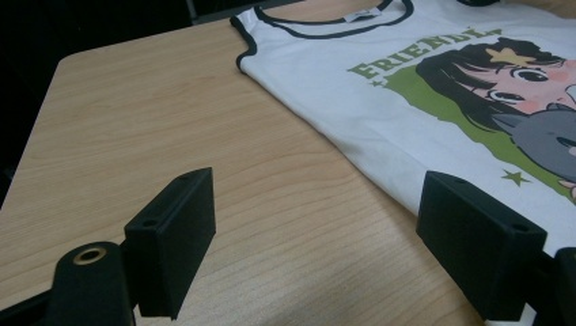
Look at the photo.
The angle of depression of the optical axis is 42 deg.
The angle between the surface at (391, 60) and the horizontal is 2 deg.
